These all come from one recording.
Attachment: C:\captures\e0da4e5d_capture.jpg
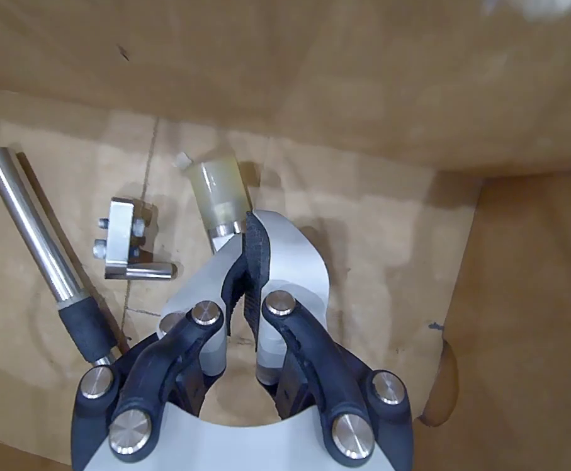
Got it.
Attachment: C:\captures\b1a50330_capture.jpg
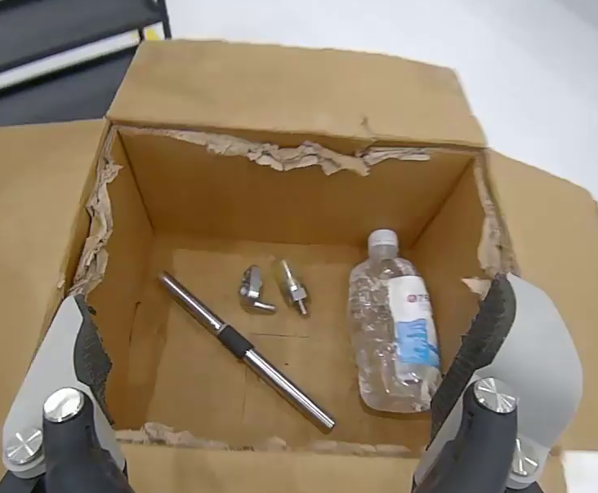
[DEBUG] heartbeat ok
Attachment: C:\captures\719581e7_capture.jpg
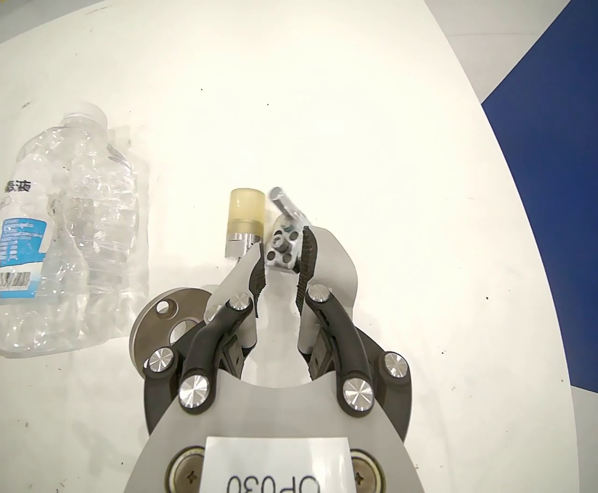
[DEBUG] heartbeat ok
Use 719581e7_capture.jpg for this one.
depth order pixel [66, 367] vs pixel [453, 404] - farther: Pixel [66, 367].
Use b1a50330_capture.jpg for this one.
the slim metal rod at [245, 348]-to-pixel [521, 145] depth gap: 1130 millimeters.
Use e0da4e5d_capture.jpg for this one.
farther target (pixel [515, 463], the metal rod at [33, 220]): The metal rod at [33, 220].
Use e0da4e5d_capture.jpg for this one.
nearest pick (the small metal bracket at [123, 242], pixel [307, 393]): Pixel [307, 393].
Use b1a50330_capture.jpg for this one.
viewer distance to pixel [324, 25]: 1801 millimeters.
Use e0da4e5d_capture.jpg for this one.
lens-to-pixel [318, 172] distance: 157 millimeters.
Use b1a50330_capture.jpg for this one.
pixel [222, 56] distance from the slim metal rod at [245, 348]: 264 millimeters.
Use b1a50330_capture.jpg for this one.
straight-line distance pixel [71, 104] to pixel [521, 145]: 1587 millimeters.
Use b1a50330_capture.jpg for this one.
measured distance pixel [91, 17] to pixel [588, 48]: 2160 millimeters.
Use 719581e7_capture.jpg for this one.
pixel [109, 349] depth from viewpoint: 172 millimeters.
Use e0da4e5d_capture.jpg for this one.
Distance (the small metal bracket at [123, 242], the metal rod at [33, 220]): 55 millimeters.
